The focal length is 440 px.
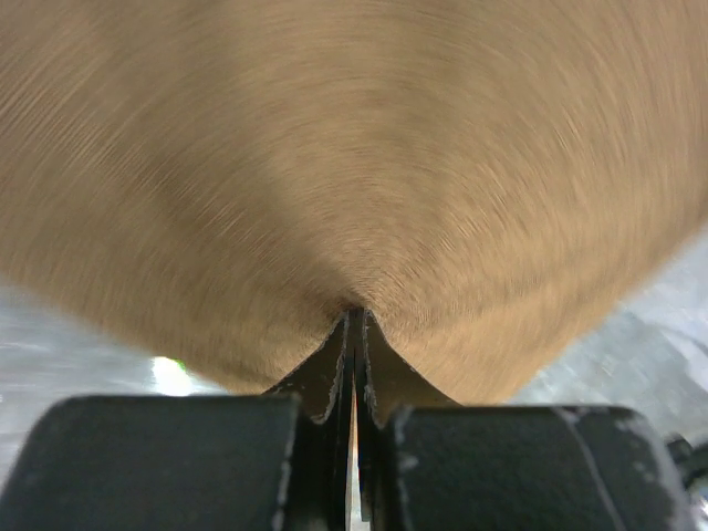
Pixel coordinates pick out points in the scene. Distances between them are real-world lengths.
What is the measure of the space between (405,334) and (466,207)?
0.053 m

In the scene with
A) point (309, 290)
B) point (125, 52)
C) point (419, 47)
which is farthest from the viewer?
point (309, 290)

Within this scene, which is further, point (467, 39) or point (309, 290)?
point (309, 290)

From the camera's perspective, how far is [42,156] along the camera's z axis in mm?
96

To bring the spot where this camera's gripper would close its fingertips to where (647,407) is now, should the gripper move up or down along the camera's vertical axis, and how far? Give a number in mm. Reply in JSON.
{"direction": "down", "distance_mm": 75}

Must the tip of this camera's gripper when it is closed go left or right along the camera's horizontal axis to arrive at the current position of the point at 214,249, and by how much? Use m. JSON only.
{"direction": "left", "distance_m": 0.039}

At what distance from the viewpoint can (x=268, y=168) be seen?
0.117 meters

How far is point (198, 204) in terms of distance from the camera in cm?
11.5

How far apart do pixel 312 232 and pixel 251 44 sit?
5.1 cm

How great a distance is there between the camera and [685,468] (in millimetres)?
361

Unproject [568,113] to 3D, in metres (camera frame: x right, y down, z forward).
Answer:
(0.067, -0.050, 0.139)

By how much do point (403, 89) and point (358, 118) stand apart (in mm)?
14

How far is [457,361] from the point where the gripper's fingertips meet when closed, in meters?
0.063

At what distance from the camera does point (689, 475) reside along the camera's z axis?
36.7 centimetres

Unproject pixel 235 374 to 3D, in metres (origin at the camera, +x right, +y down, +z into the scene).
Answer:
(-0.042, 0.036, 0.146)

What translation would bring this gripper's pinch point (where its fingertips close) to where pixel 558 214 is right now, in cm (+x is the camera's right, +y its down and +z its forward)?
(7.6, -3.9, 1.4)

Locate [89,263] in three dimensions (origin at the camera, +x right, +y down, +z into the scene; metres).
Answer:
(-0.070, -0.001, 0.111)

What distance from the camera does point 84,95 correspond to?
9.3cm

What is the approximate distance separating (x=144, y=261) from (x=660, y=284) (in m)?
0.229

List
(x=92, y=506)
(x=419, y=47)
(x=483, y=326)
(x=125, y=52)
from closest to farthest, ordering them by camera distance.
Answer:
(x=92, y=506) < (x=125, y=52) < (x=419, y=47) < (x=483, y=326)

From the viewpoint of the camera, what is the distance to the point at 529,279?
177 millimetres

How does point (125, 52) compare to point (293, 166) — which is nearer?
point (125, 52)

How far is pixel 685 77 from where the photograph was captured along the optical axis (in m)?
0.149

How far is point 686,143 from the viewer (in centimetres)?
16.8

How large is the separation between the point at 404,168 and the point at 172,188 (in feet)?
0.213

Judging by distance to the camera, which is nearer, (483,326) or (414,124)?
(414,124)

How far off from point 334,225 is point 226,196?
32 mm
